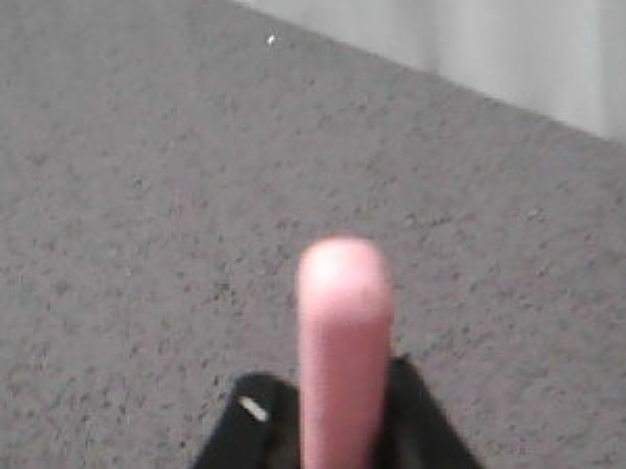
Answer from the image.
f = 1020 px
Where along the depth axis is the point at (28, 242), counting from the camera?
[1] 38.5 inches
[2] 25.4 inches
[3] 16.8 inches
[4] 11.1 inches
2
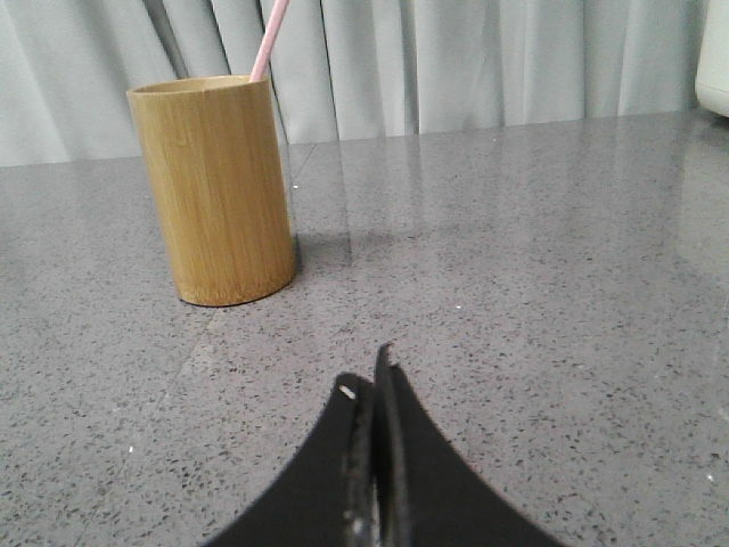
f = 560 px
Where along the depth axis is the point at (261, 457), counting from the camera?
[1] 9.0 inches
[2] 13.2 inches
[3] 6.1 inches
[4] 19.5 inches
1
